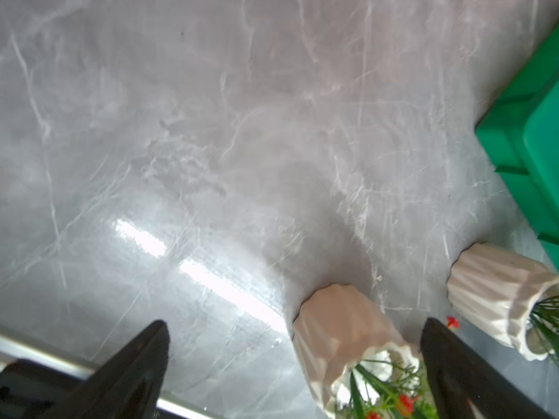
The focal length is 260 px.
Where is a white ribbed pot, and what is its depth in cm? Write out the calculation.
Location: (497, 284)
Edge pixels: (487, 333), (529, 258)
Size in pixels = √((529 - 487)² + (333 - 258)²) = 86 px
True size ≈ 8.5 cm
Distance = focal length × true size / size in pixels = 260 × 8.5 / 86 = 25.7 cm
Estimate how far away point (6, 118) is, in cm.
17.4
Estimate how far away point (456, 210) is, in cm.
30.2
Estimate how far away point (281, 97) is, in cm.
22.3
